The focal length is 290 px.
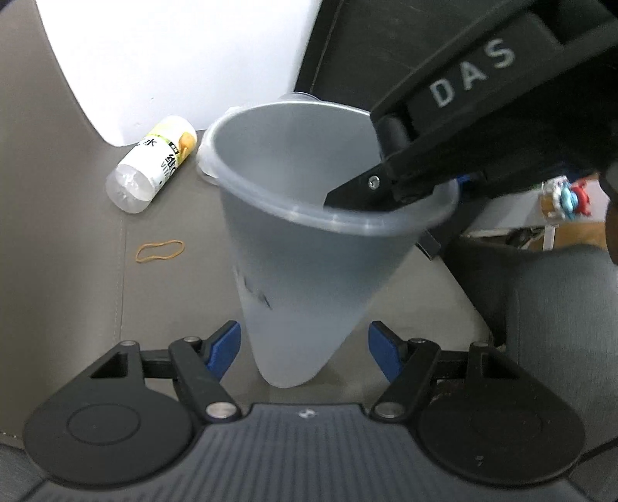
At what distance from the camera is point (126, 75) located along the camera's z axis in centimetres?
25.3

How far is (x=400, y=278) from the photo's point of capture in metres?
0.311

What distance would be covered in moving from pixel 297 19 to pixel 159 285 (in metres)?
0.385

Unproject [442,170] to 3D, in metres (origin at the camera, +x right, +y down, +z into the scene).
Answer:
(0.038, -0.026, 0.073)

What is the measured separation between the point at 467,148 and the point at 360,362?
0.260 meters

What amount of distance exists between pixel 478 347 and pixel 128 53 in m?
0.427

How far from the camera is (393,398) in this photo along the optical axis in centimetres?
6.5

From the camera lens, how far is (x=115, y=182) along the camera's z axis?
0.853 ft

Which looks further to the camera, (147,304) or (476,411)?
(147,304)

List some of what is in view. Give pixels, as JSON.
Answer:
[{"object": "desk", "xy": [77, 251]}]

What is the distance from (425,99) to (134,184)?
11.98 inches

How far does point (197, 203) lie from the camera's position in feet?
1.073

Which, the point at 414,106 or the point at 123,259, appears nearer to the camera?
the point at 414,106

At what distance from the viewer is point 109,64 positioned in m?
0.227

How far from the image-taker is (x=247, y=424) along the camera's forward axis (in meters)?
0.054

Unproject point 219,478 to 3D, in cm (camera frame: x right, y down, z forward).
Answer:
(-1.6, 3.9, 3.8)

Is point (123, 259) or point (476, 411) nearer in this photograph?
point (476, 411)

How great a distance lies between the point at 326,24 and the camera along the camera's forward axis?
29.9cm
